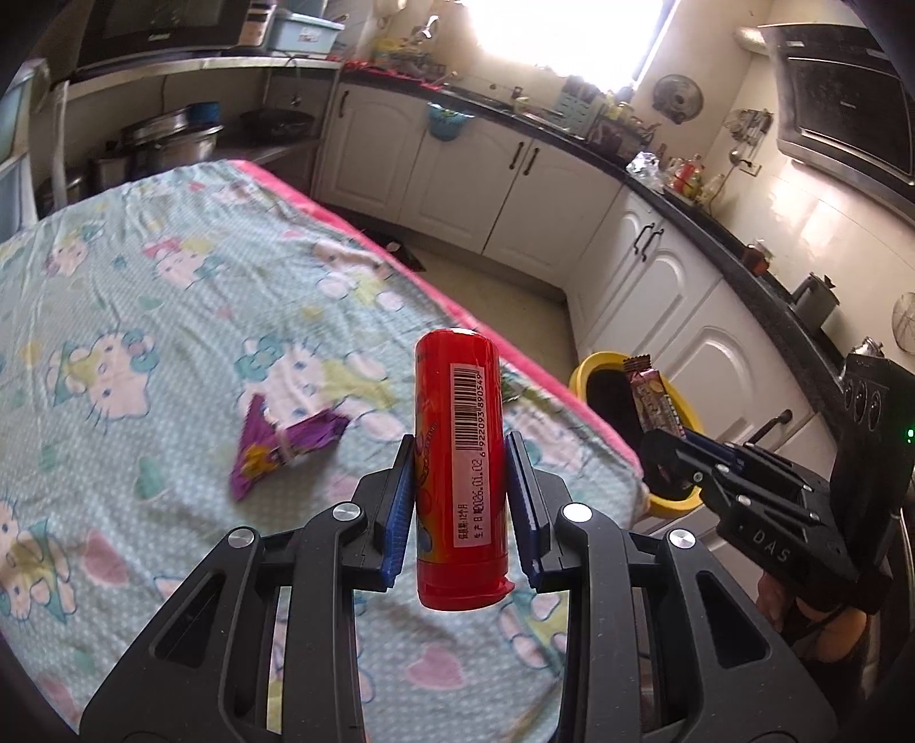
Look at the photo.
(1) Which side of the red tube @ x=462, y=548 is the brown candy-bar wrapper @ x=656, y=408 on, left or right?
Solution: right
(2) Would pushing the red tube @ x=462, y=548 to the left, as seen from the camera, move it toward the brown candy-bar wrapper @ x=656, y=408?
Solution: no
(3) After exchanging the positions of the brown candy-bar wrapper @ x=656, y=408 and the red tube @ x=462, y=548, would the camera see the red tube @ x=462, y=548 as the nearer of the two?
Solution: no
